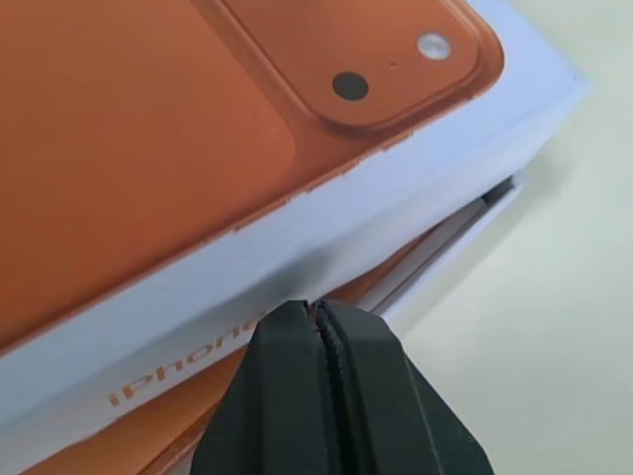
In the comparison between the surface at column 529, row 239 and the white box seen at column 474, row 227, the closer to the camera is the white box seen at column 474, row 227.
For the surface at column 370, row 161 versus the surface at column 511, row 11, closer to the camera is the surface at column 370, row 161.
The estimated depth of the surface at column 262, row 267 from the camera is 4 inches.
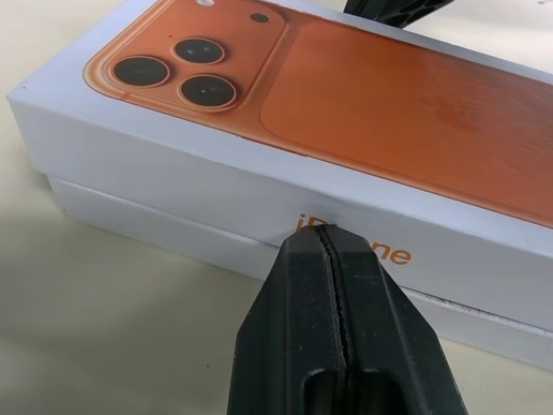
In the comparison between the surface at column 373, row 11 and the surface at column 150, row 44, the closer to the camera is the surface at column 150, row 44.
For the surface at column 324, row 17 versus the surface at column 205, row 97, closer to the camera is the surface at column 205, row 97.
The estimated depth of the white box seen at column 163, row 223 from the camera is 5 inches.
